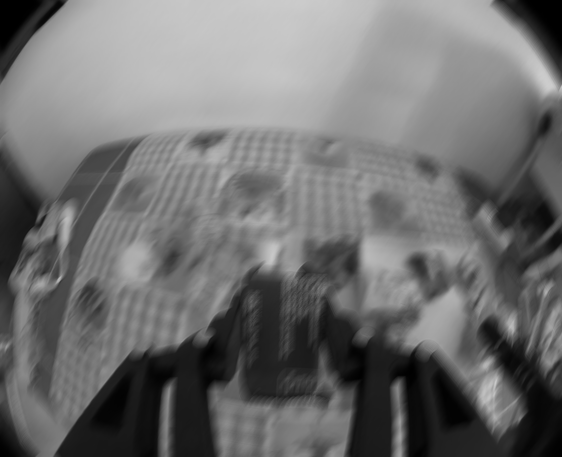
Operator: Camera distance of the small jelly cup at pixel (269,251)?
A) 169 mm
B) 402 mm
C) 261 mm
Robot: C
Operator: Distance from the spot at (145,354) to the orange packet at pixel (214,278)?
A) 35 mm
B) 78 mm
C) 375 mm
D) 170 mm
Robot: D
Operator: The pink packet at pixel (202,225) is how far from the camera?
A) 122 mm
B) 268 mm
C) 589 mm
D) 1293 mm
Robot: B
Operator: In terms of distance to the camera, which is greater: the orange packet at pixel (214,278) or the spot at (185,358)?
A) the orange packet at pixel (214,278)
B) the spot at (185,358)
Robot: A
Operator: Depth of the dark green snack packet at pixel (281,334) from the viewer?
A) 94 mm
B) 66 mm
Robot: A
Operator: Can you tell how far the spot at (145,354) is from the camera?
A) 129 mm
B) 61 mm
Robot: B
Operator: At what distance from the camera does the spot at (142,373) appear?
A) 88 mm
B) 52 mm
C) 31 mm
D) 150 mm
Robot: B
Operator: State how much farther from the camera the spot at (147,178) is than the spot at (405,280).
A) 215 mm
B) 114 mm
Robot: B
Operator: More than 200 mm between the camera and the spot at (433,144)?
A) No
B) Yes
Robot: B
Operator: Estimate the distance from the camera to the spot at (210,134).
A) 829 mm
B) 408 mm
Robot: B
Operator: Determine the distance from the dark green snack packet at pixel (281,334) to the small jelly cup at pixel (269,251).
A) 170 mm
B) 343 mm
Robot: A
